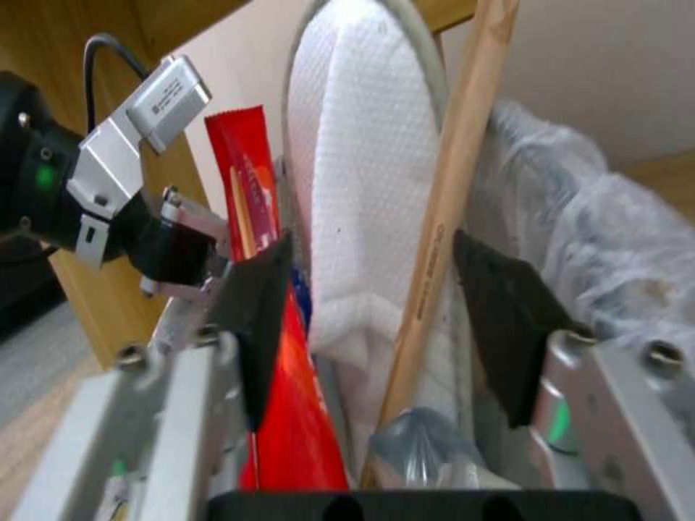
Say which is more distant from the camera: the spot at pixel [306, 66] or the spot at pixel [79, 112].
Options: the spot at pixel [306, 66] | the spot at pixel [79, 112]
the spot at pixel [79, 112]
For this image, determine the depth of the spot at pixel [250, 193].
Options: 11.2 cm | 17.9 cm
17.9 cm
I'm wondering how far the spot at pixel [79, 112] is from the spot at pixel [107, 129].
Options: 107.3 cm | 48.4 cm | 32.5 cm | 72.1 cm
48.4 cm
